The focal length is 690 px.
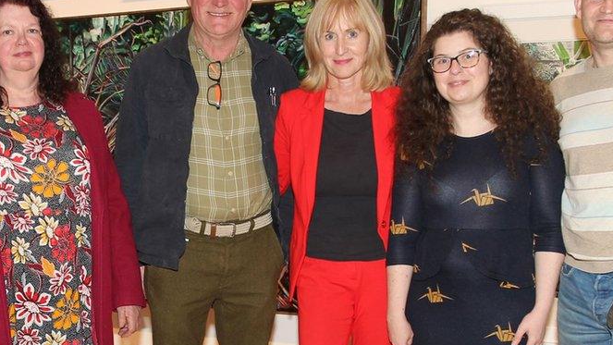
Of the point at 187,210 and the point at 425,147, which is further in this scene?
the point at 187,210

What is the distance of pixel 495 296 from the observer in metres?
1.91

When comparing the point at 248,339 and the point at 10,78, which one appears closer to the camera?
the point at 10,78

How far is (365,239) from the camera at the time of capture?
217 cm

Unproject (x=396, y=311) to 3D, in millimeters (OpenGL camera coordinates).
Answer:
(261, -406, -2047)

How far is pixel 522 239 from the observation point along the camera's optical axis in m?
1.95

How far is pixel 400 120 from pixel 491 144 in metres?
0.28

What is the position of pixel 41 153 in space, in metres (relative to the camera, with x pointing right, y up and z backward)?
(-0.79, 0.06, -2.02)

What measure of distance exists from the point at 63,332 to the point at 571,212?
1562mm

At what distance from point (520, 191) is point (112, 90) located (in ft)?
7.24

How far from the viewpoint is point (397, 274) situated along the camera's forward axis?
6.69 feet

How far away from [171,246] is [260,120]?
55 cm

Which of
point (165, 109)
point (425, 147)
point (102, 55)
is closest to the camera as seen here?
point (425, 147)

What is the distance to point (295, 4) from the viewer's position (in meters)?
3.14

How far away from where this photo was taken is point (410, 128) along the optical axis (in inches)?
80.7

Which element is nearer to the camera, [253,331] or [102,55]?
[253,331]

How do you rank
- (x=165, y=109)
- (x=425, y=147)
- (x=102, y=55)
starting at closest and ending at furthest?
(x=425, y=147)
(x=165, y=109)
(x=102, y=55)

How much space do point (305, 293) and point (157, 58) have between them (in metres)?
1.00

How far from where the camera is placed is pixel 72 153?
82.0 inches

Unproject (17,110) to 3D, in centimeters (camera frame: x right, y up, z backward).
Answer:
(-89, 19, -207)

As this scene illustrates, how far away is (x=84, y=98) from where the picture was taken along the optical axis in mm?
2263

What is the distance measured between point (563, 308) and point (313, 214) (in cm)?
82

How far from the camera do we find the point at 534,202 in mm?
1962
